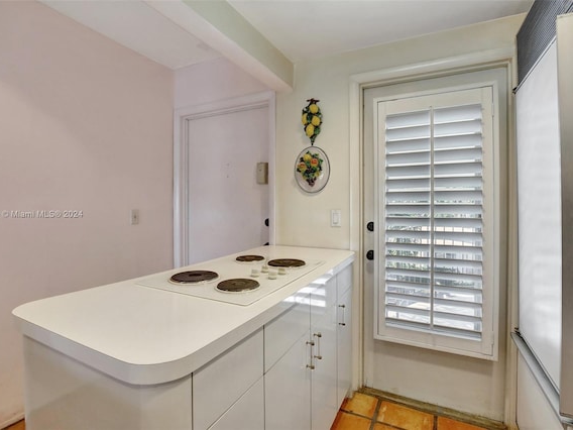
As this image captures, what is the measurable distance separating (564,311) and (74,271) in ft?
7.74

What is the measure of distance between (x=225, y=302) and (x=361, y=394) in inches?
59.4

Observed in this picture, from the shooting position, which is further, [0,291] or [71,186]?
[71,186]

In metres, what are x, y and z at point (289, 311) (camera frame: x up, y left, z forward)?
(-0.33, -0.01, 1.05)

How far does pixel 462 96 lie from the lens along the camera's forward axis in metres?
1.71

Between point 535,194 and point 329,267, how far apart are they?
0.87 meters

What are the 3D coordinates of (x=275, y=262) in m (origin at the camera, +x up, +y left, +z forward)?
(-0.24, 0.05, 1.50)

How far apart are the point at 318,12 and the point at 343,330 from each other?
1.71 metres

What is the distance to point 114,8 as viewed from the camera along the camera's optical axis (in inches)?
68.4

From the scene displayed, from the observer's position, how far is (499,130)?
1674 millimetres

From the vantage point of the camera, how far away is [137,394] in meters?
0.59

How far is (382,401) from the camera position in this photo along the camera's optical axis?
1.92m

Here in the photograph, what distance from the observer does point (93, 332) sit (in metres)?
0.71

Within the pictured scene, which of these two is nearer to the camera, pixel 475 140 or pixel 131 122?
pixel 475 140

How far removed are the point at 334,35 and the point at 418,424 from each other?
7.41 ft

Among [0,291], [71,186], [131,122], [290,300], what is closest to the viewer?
[290,300]

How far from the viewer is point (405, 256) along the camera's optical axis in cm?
181

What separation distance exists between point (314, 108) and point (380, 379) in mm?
1811

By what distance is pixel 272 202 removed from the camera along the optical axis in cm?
218

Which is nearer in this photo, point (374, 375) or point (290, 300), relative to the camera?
point (290, 300)

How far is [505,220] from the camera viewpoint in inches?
66.9

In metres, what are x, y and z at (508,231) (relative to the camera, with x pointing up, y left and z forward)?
(-0.09, -1.19, 1.68)

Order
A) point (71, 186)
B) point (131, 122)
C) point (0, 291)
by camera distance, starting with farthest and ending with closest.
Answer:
point (131, 122) > point (71, 186) > point (0, 291)
